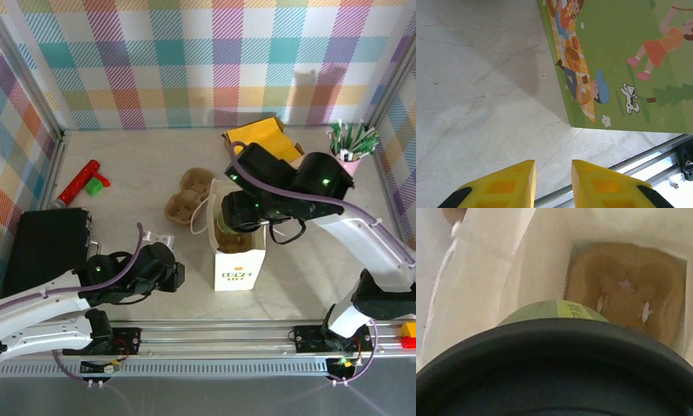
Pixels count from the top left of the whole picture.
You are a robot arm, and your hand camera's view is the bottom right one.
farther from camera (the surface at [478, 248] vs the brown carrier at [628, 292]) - The brown carrier at [628, 292].
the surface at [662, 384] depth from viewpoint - 8.5 centimetres.
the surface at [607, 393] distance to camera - 7.3 centimetres.
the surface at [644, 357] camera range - 8.2 centimetres.
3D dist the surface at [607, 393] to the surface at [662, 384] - 1.8 centimetres.
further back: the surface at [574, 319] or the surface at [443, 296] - The surface at [443, 296].
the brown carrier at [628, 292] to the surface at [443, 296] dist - 24.3 centimetres.
